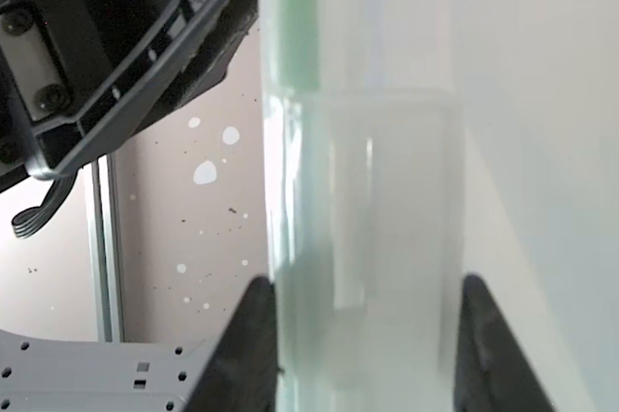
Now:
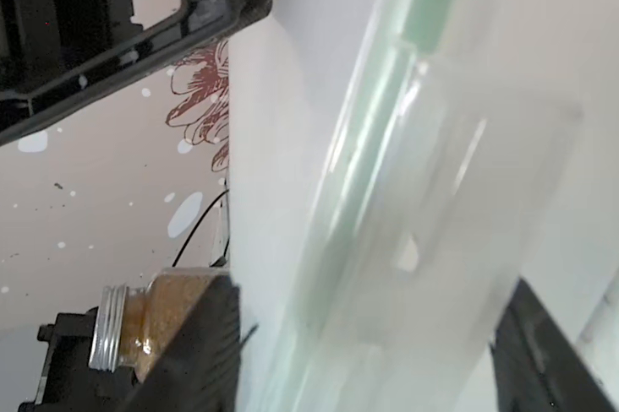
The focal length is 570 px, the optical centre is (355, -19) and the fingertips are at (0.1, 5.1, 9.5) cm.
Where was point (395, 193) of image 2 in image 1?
[314, 220]
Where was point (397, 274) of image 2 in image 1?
[341, 291]
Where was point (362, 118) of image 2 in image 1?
[276, 158]
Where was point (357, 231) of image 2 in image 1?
[294, 257]
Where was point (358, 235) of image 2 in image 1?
[296, 259]
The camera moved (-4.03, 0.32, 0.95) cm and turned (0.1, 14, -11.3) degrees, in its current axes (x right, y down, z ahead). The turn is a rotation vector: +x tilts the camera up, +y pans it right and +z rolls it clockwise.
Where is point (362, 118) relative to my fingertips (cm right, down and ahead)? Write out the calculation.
Same point in image 1: (276, 158)
Lens distortion: small
With the camera's turn undone = (276, 158) rotated by (-0.1, -14, 11.3) degrees = (90, 138)
Disparity in x = 90 - 362 = -272 px
Pixels from centre = 90 - 355 = -265 px
Depth = (focal length * move right - pixels from centre * move ahead) / disparity = (570 * (-4.03) - (-265) * 0.95) / (-272) = (-2297.1 - (-251.75)) / (-272) = -2045.35 / (-272) = 7.5 cm
Right of the camera = (x - centre x) * depth / focal length = (362 - 355) * 7.5 / 570 = 0.1 cm
Down from the camera = (y - centre y) * depth / focal length = (118 - (-19)) * 7.5 / 570 = 1.8 cm
Offset = (right, down, depth) - fingertips = (0.1, 1.8, 7.5) - (0.1, 5.1, 9.5) = (0.0, -3.3, -2.0) cm
Would closing now pinch that exact spot? no
